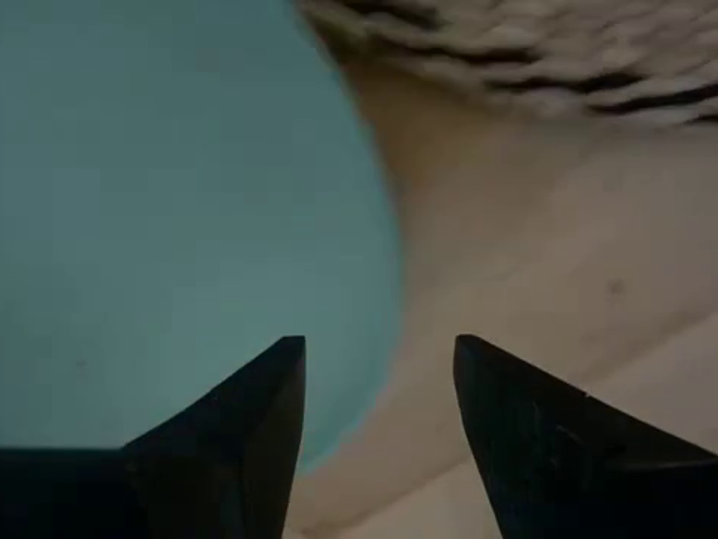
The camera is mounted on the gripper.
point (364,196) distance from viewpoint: 5.5 inches
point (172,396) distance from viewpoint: 7.2 inches
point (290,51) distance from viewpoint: 4.7 inches
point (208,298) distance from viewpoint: 6.3 inches
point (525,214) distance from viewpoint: 5.6 inches
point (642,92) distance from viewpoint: 4.6 inches
